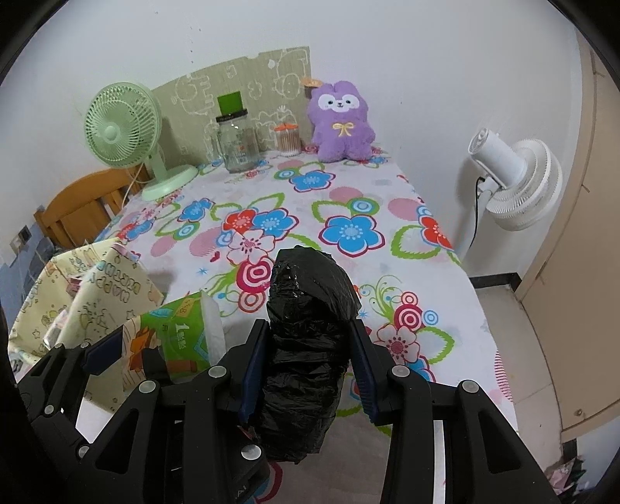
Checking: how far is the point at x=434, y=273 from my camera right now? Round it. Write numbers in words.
twenty-three centimetres
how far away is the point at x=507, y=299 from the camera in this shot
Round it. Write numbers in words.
ninety-four centimetres
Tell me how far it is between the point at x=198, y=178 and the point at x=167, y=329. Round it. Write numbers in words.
fifty-two centimetres
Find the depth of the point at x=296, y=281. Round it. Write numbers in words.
ten centimetres
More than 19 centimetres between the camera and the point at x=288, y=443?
no
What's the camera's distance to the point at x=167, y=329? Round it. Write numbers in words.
twelve centimetres
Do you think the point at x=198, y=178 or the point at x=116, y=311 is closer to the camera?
the point at x=116, y=311
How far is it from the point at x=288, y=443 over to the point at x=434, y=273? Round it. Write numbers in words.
twenty-two centimetres
